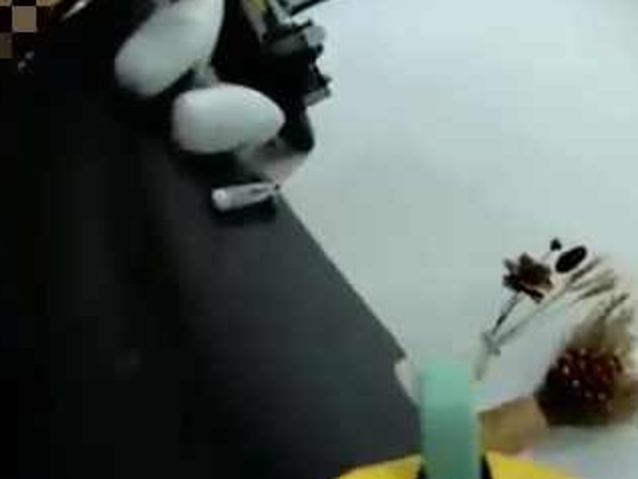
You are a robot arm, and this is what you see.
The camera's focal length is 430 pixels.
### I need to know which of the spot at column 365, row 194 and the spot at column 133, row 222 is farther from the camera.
The spot at column 365, row 194.

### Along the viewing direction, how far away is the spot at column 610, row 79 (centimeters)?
~89.0 cm.

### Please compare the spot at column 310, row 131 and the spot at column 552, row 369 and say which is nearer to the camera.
The spot at column 552, row 369.

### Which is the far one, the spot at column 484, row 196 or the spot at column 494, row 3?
The spot at column 494, row 3.

